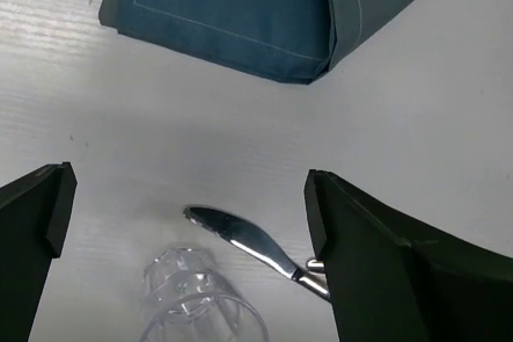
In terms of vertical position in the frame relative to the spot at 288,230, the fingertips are further up.
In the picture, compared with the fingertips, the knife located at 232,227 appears lower.
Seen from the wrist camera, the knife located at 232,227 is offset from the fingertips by 2.7 cm right.
